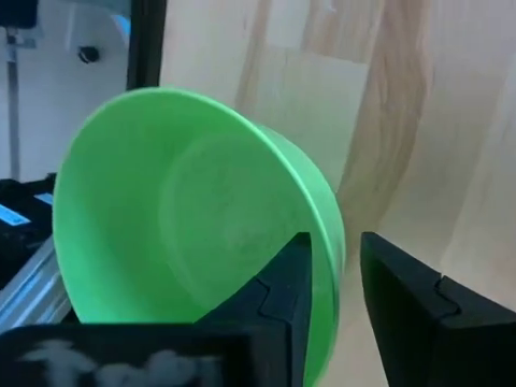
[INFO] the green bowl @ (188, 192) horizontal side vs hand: left
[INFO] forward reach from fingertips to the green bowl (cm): 5.3
